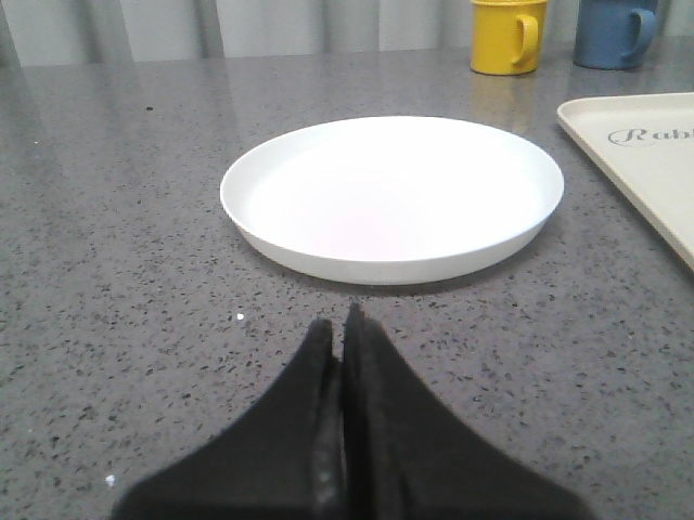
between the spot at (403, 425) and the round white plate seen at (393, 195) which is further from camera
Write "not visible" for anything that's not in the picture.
the round white plate seen at (393, 195)
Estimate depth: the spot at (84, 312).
around 23.3 cm
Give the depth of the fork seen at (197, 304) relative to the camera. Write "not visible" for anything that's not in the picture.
not visible
